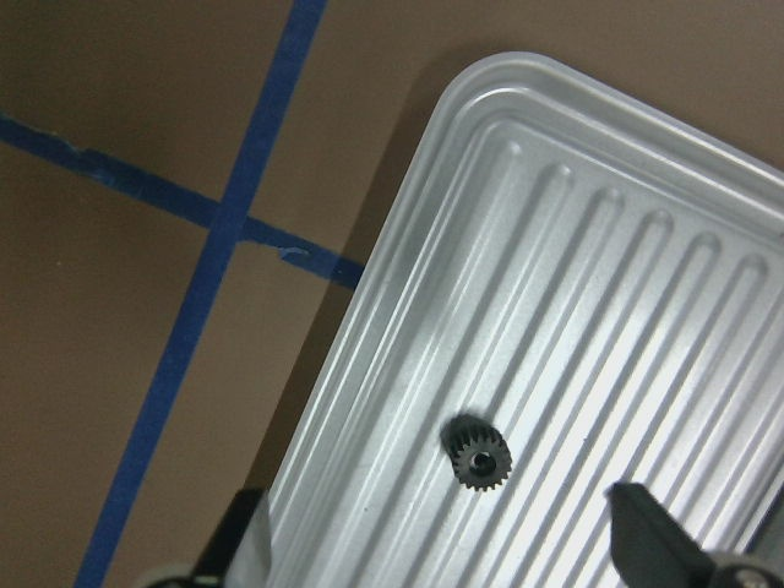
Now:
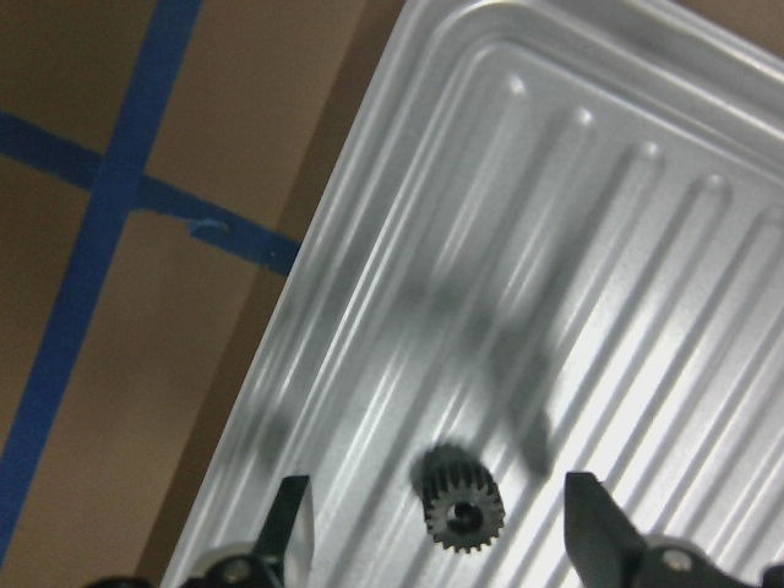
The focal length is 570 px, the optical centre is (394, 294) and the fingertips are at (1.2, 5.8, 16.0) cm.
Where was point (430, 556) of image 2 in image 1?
[455, 498]
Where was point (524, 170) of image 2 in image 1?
[523, 209]
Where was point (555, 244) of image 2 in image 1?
[546, 262]
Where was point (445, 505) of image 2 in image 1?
[468, 455]
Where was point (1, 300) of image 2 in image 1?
[140, 308]
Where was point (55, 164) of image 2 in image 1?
[184, 210]
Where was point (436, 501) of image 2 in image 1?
[461, 451]
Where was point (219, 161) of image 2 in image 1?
[303, 205]
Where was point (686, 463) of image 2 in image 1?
[647, 425]
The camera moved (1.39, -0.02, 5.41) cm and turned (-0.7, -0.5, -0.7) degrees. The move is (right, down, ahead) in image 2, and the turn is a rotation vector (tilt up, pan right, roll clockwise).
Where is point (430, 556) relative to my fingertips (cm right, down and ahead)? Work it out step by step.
In image 1: (455, 498)
Lens distortion: small
With the camera's turn undone = (455, 498) rotated by (0.7, 0.5, 0.7) degrees = (457, 491)
Shift in y = 491 − 556 = -65 px
Pixels from centre = 491 − 294 = 197 px
Depth = (focal length × move down − pixels from centre × move ahead) ÷ shift = (570 × (-0.02) − 197 × 5.41) ÷ (-65) = (-11.4 − 1065.77) ÷ (-65) = -1077.17 ÷ (-65) = 16.6 cm
Right of the camera = (x − centre x) × depth ÷ focal length = (430 − 394) × 16.6 ÷ 570 = 1.0 cm
Down from the camera = (y − centre y) × depth ÷ focal length = (556 − 294) × 16.6 ÷ 570 = 7.6 cm
Offset = (right, down, depth) − fingertips = (1.0, 7.6, 16.6) − (1.2, 5.8, 16.0) = (-0.2, 1.8, 0.6) cm
Would the fingertips close on that exact spot? no
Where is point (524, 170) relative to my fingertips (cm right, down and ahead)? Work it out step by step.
In image 1: (523, 209)
Lens distortion: small
With the camera's turn undone = (523, 209) rotated by (0.7, 0.5, 0.7) degrees = (530, 203)
Shift in y = 203 − 170 = 33 px
Pixels from centre = 203 − 294 = -91 px
Depth = (focal length × move down − pixels from centre × move ahead) ÷ shift = (570 × (-0.02) − (-91) × 5.41) ÷ 33 = (-11.4 − (-492.31)) ÷ 33 = 480.91 ÷ 33 = 14.6 cm
Right of the camera = (x − centre x) × depth ÷ focal length = (524 − 394) × 14.6 ÷ 570 = 3.3 cm
Down from the camera = (y − centre y) × depth ÷ focal length = (170 − 294) × 14.6 ÷ 570 = -3.2 cm
Offset = (right, down, depth) − fingertips = (3.3, -3.2, 14.6) − (1.2, 5.8, 16.0) = (2.1, -9.0, -1.4) cm
Would the fingertips close on that exact spot? no
